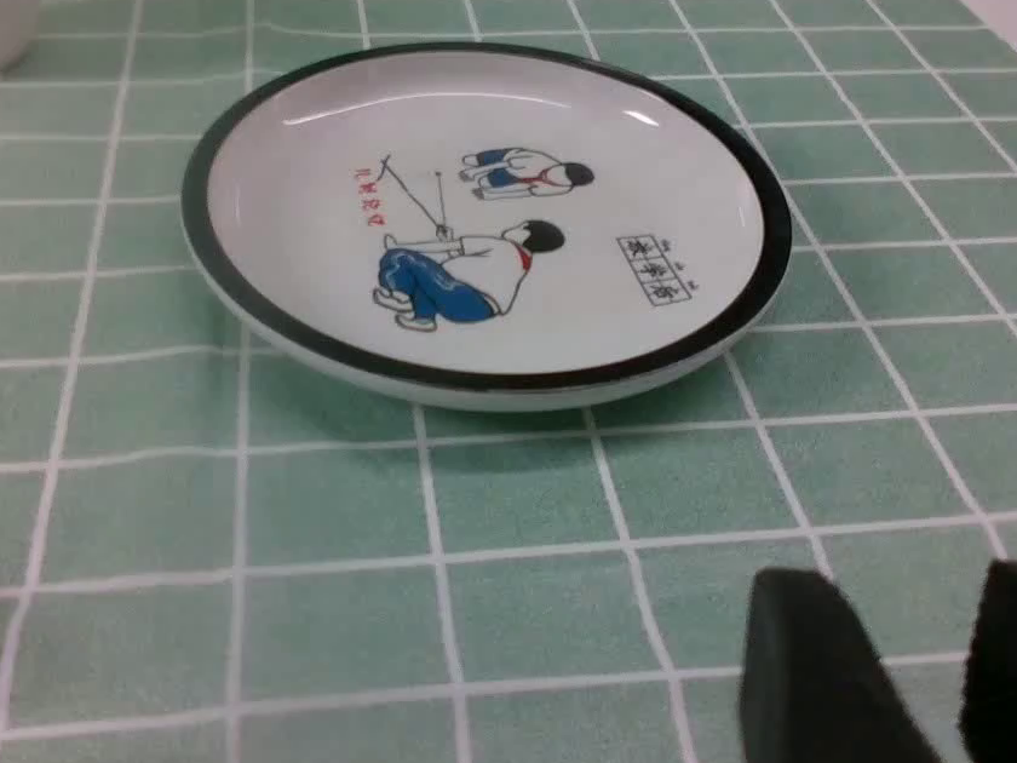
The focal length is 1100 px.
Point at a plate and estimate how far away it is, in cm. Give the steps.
Position in the image: (487, 225)
Edges: (184, 227), (789, 227)
Size in the image = 789 − 184 = 605 px
Actual size ≈ 18.5 cm
Depth = focal length × actual size ÷ size in the image = 1100 × 18.5 ÷ 605 = 33.6 cm
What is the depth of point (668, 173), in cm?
38.9
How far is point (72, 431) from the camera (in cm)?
29.3
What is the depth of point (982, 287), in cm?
36.8
